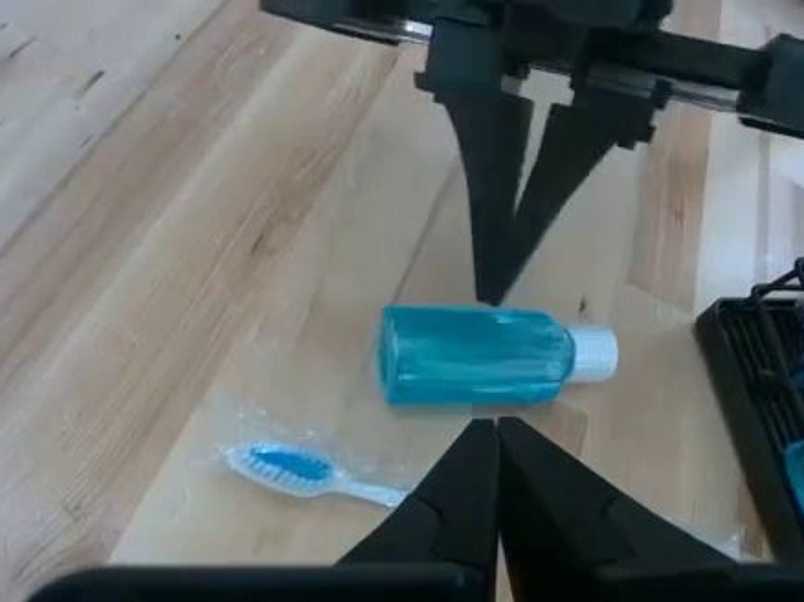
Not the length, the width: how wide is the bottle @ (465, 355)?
34 millimetres
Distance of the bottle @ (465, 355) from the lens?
208 millimetres
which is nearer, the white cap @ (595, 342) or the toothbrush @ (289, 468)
The toothbrush
